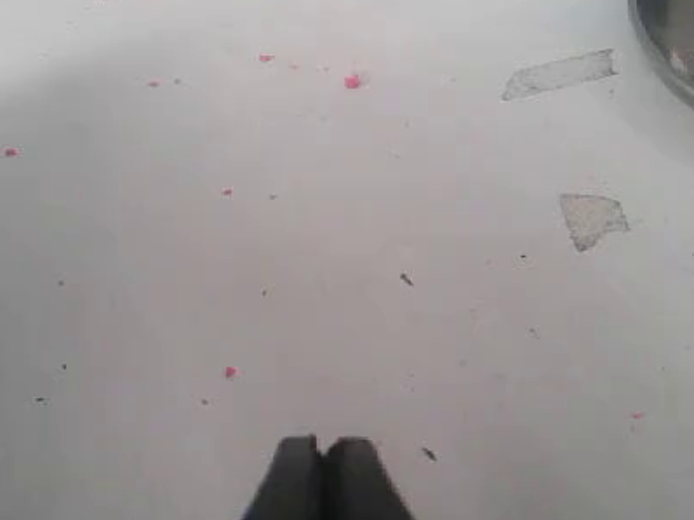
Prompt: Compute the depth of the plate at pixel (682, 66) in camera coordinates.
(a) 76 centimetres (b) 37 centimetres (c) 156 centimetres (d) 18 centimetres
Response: (b)

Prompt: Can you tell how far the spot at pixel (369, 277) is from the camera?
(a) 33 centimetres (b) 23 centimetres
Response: (a)

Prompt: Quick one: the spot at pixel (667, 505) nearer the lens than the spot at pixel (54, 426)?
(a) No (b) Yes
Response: (b)

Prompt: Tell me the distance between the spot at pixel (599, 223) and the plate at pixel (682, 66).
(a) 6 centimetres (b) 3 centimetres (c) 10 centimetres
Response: (c)

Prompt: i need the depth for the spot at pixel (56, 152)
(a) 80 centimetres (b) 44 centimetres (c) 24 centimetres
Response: (b)

